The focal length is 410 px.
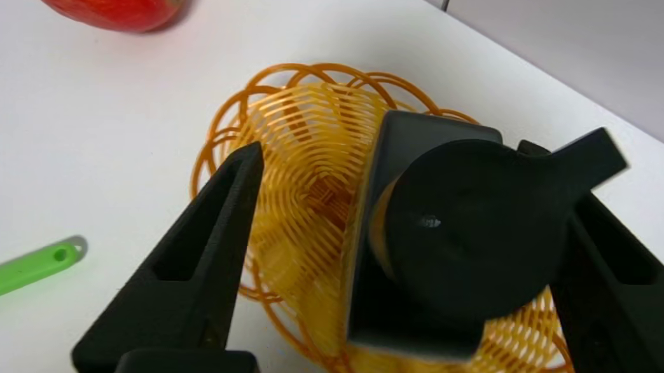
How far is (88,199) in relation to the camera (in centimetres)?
24.6

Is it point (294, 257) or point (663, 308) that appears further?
point (294, 257)

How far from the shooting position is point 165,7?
22.5 centimetres

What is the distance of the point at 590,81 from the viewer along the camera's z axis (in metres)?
0.22

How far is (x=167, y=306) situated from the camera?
69mm

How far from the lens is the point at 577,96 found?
23.3 centimetres

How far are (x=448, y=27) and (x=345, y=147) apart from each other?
0.370 feet

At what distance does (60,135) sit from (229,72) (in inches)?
4.32

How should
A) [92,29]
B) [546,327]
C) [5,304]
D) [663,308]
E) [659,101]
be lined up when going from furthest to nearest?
[92,29] > [5,304] > [659,101] > [546,327] > [663,308]

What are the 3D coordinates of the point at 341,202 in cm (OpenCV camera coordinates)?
(0.5, 0.8, 20.5)

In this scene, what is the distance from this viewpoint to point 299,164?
20.6cm

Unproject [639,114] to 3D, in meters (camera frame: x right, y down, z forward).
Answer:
(0.171, -0.040, 0.218)

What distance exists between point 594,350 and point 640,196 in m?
0.19

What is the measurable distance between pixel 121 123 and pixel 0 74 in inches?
3.67

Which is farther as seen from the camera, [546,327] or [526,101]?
[526,101]

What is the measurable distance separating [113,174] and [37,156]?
0.05 m

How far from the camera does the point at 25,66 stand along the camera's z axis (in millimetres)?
271

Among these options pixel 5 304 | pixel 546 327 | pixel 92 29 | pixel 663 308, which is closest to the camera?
pixel 663 308

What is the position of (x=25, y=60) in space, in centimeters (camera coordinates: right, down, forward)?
(-19.8, -8.2, 27.2)

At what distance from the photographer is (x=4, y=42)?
0.906 ft

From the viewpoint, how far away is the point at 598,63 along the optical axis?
209 millimetres

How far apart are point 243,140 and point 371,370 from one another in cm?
12.1

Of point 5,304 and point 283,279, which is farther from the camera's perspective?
point 5,304
